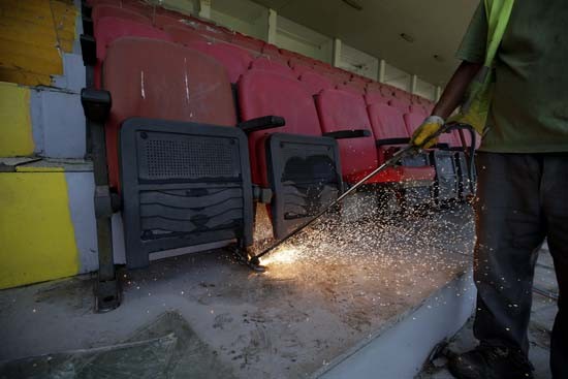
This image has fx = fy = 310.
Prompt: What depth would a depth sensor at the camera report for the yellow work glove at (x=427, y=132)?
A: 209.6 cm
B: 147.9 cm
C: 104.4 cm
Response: C: 104.4 cm

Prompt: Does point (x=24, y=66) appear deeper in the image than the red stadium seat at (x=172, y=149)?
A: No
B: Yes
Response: B: Yes

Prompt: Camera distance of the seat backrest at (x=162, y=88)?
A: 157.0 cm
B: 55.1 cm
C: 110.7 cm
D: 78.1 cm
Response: C: 110.7 cm

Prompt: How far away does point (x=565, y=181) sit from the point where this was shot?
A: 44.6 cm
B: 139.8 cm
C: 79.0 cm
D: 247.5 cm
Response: C: 79.0 cm

